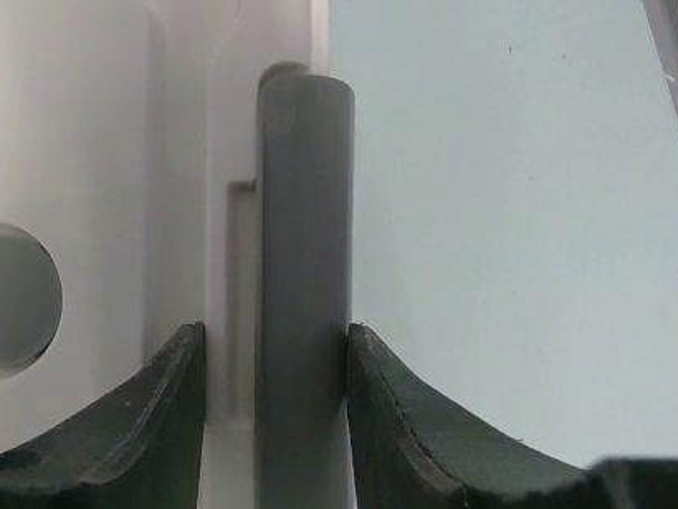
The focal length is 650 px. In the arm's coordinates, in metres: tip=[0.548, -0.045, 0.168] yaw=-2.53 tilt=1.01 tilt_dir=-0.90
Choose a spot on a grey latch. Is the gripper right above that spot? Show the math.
Grey latch: at (305, 504)
Spot straight below the gripper: (276, 342)
Offset right in the picture ≈ 0.007 m
Offset up in the picture ≈ -0.037 m
Picture right, in the arm's axes = (cos(yaw), sin(yaw)) = (cos(-2.53), sin(-2.53)) = (-0.819, -0.574)
Picture up, in the arm's axes = (-sin(yaw), cos(yaw)) = (0.574, -0.819)
Move = offset right * picture right + offset up * picture up = 0.007 * (-0.819, -0.574) + (-0.037) * (0.574, -0.819) = (-0.027, 0.026) m
Goal = tip + move = (0.548, -0.045) + (-0.027, 0.026) = (0.521, -0.019) m
Distance to move = sqrt((-0.027)^2 + 0.026^2) = 0.037 m
Lined up (within 0.02 m)? 0.037 >= 0.02, so no
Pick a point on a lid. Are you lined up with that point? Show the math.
Lid: at (4, 73)
Spot straight below the gripper: (276, 342)
Offset right in the picture ≈ -0.069 m
Offset up in the picture ≈ 0.068 m
Picture right, in the arm's axes = (cos(yaw), sin(yaw)) = (cos(-2.53), sin(-2.53)) = (-0.819, -0.574)
Picture up, in the arm's axes = (-sin(yaw), cos(yaw)) = (0.574, -0.819)
Move = offset right * picture right + offset up * picture up = -0.069 * (-0.819, -0.574) + 0.068 * (0.574, -0.819) = (0.096, -0.016) m
Goal = tip + move = (0.548, -0.045) + (0.096, -0.016) = (0.644, -0.061) m
Distance to move = sqrt(0.096^2 + (-0.016)^2) = 0.097 m
Lined up (within 0.02 m)? 0.097 >= 0.02, so no
